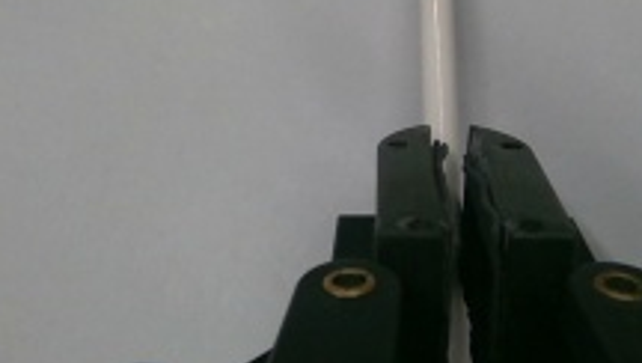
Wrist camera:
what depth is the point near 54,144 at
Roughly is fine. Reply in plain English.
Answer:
Maybe 133 millimeters.
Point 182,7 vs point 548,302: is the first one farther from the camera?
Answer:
yes
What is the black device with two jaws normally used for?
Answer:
It is normally used to grasp and hold objects.
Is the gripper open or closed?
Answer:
Nearly closed
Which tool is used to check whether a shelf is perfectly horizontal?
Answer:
A spirit level
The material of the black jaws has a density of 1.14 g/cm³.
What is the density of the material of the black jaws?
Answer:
1.14 g/cm³
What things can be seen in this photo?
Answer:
A black two-jawed gripper, a thin white rod-like object and a plain grey surface are in view.
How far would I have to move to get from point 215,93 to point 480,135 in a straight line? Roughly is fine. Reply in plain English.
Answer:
Somewhere around 61 millimeters.
